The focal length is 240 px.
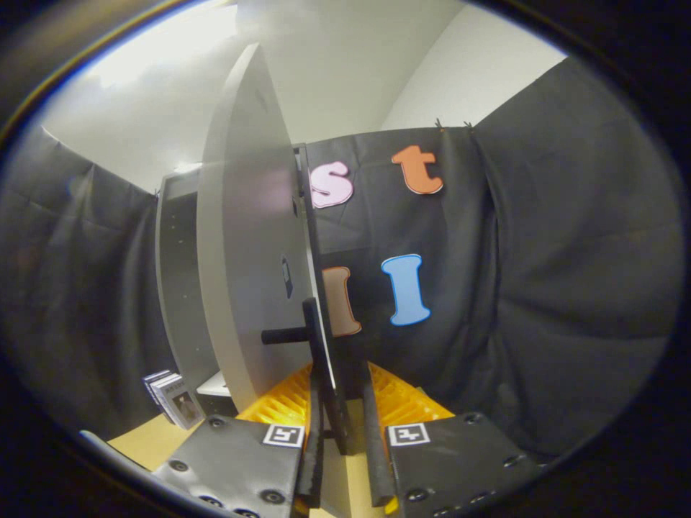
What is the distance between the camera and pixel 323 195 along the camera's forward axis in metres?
0.957

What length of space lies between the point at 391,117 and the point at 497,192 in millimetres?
1606

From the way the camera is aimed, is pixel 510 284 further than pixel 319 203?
No

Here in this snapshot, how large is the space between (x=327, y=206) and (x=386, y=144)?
415 millimetres

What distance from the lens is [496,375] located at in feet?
2.414

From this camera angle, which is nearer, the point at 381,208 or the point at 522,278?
the point at 522,278

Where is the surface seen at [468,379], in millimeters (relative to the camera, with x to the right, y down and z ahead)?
(546, 607, 812)

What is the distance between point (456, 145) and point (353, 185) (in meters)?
0.511

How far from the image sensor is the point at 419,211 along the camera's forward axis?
2.836 ft

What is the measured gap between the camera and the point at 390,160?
0.901m

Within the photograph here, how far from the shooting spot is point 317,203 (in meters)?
0.962

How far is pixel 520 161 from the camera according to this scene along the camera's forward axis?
0.583 meters

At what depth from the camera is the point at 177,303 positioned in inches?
17.24

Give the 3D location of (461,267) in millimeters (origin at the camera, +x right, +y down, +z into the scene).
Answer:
(431, 32, 801)

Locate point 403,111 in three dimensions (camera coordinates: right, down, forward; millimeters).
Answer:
(466, -1395, 1526)

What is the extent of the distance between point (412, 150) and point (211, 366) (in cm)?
114.1

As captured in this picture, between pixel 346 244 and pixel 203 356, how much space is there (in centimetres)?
68.2

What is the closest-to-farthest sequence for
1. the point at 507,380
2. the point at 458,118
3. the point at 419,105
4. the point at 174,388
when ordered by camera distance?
1. the point at 174,388
2. the point at 507,380
3. the point at 458,118
4. the point at 419,105

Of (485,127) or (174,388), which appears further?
(485,127)

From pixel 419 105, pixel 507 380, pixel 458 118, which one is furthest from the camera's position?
pixel 419 105

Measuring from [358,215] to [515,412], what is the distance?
3.985 feet

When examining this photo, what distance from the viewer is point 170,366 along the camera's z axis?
771 millimetres

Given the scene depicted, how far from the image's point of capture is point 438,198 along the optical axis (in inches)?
33.36
